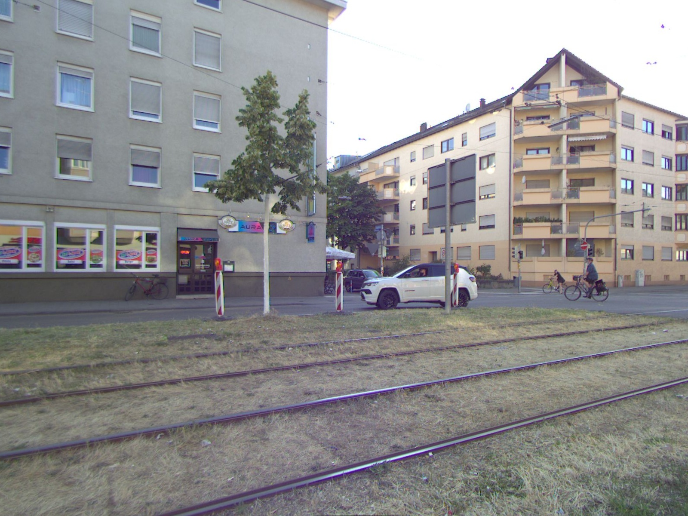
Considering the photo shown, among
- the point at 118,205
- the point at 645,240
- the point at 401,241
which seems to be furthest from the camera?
the point at 401,241

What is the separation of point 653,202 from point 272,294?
37.4 meters

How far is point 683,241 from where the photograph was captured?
40.2 meters

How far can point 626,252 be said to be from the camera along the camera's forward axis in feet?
121

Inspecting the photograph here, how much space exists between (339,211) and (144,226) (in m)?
30.0

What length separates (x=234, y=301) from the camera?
17.2 m

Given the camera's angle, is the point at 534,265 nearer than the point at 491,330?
No

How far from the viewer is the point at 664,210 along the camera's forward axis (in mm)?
39181

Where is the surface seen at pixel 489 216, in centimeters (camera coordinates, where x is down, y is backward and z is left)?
(-369, -3930, -1372)

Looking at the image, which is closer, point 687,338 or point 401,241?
point 687,338

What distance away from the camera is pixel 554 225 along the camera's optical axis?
34666 mm

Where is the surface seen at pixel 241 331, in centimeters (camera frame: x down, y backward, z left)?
(140, -849, 203)

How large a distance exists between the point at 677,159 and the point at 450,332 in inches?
1752

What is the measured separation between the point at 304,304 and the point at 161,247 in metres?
7.05

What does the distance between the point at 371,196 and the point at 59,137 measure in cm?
3554

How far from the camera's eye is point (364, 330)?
28.4ft

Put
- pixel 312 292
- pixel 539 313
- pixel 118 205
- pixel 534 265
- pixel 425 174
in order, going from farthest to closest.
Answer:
1. pixel 534 265
2. pixel 312 292
3. pixel 118 205
4. pixel 425 174
5. pixel 539 313

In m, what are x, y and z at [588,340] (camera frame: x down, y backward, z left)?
(1.51, -7.83, -4.62)

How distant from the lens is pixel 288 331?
860 centimetres

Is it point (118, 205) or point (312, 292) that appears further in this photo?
point (312, 292)

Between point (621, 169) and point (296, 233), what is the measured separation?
30820 millimetres

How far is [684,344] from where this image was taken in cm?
750

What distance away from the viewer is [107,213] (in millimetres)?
17702
